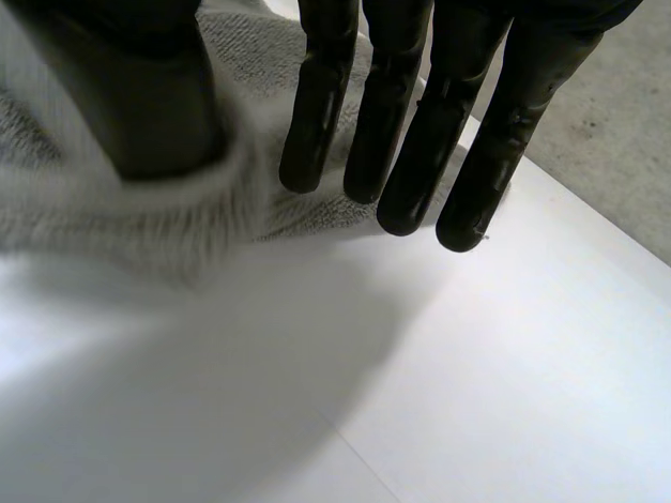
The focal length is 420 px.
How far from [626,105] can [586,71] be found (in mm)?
62

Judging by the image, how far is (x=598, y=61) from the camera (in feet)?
1.659

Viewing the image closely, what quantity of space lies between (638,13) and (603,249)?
0.275 meters

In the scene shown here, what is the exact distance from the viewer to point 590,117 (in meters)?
0.527

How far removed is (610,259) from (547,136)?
203mm

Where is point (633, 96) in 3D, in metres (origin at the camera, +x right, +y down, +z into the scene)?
(0.353, -0.184, 0.497)

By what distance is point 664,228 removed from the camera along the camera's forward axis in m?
0.518

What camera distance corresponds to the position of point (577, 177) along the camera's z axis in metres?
0.554

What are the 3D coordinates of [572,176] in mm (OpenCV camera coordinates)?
(313, -100, 557)

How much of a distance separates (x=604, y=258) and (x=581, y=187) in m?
0.164

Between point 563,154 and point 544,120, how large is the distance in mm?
52

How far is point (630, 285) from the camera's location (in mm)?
401

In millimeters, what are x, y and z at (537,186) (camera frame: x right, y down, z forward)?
(243, -78, 505)

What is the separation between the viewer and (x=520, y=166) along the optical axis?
0.532m

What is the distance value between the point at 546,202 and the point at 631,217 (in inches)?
5.90

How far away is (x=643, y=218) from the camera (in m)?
0.526

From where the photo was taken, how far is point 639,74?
488 mm

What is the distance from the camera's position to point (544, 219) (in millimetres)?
428
